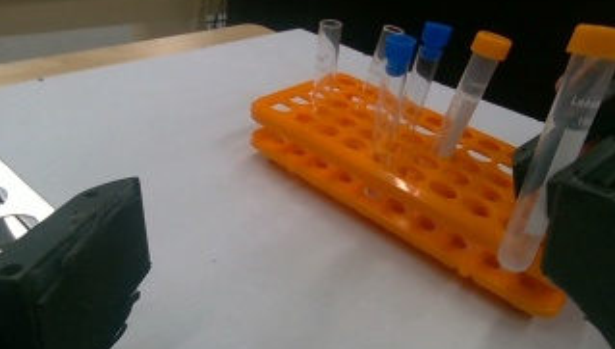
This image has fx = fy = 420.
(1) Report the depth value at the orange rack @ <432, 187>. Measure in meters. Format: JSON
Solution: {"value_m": 0.267}
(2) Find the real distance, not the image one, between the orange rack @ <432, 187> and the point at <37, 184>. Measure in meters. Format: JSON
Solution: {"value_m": 0.261}
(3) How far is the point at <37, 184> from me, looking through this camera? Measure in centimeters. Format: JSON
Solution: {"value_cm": 27.5}
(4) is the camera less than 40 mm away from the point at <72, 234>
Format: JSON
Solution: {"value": false}
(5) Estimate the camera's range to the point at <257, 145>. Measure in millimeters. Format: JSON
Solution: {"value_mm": 327}
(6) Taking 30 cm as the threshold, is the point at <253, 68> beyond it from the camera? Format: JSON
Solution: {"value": true}
